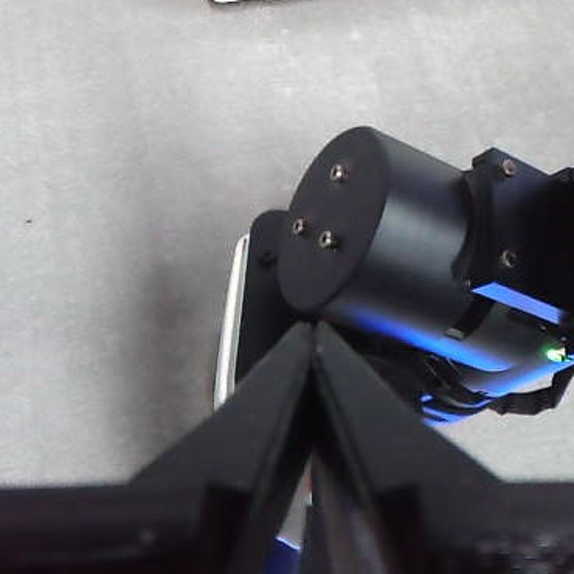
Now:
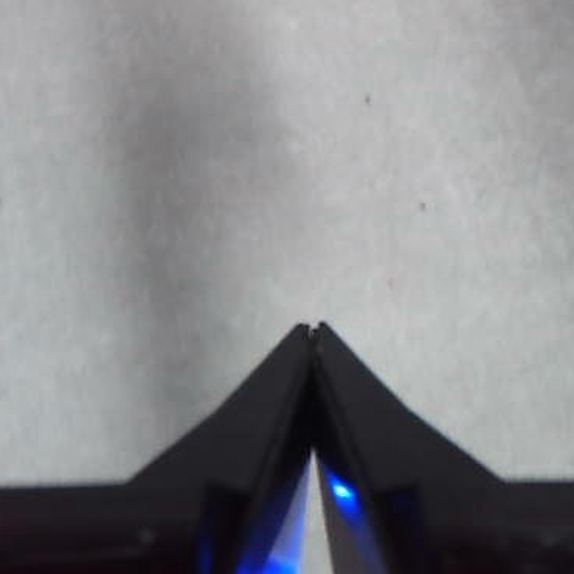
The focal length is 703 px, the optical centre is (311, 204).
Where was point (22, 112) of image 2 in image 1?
[57, 151]
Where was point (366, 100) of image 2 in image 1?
hidden
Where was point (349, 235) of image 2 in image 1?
hidden
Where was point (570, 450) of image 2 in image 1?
[530, 457]
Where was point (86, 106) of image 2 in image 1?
[111, 148]
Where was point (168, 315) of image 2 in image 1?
[169, 322]
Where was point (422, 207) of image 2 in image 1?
hidden
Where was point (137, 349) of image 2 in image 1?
[139, 350]
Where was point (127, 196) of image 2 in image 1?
[141, 221]
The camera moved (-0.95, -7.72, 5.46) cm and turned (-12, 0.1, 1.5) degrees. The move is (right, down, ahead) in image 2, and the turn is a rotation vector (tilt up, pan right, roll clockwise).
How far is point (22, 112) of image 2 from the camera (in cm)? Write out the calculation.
Same point in image 1: (57, 151)
Lens distortion: small
With the camera's turn undone = (57, 151) rotated by (12, -0.1, -1.5) degrees = (43, 5)
Shift in y = 5 - 112 = -107 px
Pixels from centre = 5 - 204 = -199 px
Depth = (focal length · move down - pixels from centre · move ahead) / shift = (703 · (-7.72) - (-199) · 5.46) / (-107) = (-5427.16 - (-1086.54)) / (-107) = -4340.62 / (-107) = 40.6 cm
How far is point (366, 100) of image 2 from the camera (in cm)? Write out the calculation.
Same point in image 1: hidden, so can't triangulate
Depth by eye ≈ 42.5 cm
